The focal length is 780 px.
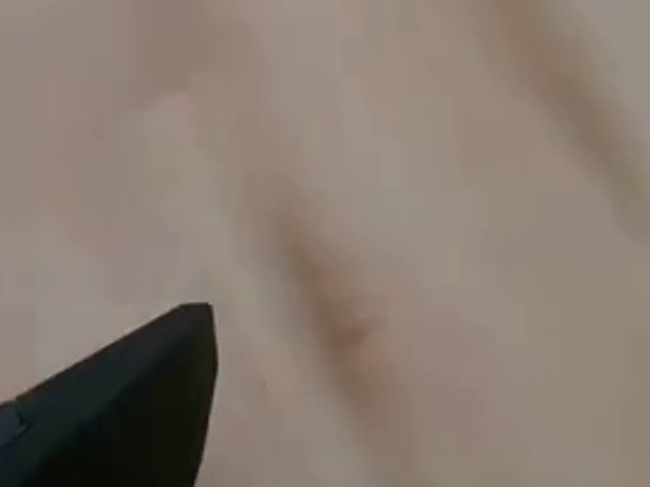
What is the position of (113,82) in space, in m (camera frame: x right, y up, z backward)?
(-0.057, 0.044, -0.216)

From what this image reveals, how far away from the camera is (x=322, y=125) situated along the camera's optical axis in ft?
0.72

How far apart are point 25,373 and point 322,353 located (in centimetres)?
6.8

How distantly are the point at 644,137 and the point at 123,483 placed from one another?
8.04 inches

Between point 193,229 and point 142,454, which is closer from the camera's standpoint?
point 142,454

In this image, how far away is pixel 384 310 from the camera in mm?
200

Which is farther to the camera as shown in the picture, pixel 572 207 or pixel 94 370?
pixel 572 207

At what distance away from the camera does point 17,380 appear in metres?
0.18

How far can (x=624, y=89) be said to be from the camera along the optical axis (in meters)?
0.24

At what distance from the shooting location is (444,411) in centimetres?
19.1

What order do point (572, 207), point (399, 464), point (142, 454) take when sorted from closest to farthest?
point (142, 454) → point (399, 464) → point (572, 207)

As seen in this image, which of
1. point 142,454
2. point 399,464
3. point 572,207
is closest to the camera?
point 142,454

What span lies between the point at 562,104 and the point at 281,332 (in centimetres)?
11.4

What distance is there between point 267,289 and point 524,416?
7.2cm

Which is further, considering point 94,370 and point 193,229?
point 193,229

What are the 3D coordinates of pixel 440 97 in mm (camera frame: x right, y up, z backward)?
(35, 44, -229)

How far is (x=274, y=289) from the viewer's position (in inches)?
7.80

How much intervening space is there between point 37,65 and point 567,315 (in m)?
0.16

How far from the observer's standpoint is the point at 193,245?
7.87 inches

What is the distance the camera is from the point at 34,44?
21.8cm

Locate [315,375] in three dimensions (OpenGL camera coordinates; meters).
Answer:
(-0.002, -0.032, -0.191)

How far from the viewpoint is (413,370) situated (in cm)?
19.4

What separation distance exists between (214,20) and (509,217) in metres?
0.10
